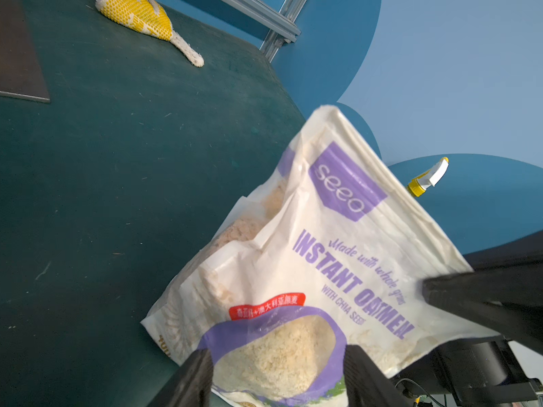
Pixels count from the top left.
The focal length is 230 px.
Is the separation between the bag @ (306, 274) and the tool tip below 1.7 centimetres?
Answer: no
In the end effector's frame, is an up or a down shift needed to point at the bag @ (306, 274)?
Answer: up
